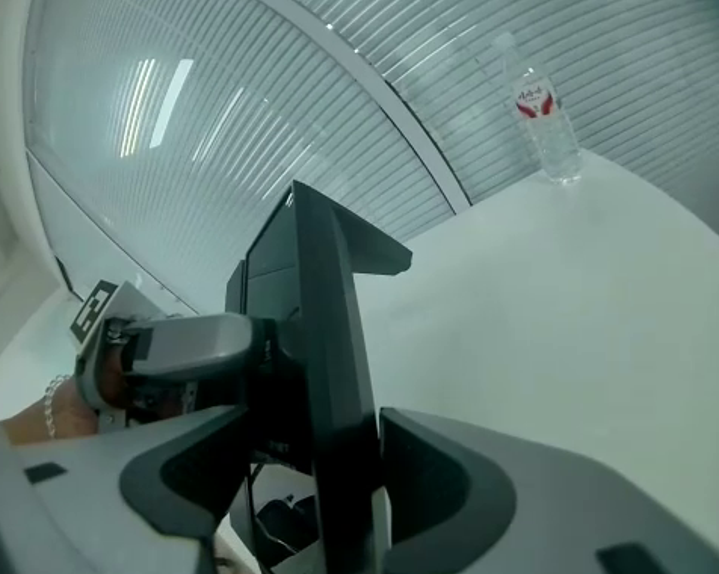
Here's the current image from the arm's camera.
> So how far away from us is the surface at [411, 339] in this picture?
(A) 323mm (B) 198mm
(A) 323mm
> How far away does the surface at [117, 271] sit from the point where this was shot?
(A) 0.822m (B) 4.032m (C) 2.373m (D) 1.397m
(A) 0.822m
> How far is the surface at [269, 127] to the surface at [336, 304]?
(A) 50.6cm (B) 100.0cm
(A) 50.6cm
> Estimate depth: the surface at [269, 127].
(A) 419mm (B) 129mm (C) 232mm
(A) 419mm
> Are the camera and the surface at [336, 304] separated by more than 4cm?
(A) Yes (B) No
(A) Yes
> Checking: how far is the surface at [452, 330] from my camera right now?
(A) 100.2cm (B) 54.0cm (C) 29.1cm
(C) 29.1cm
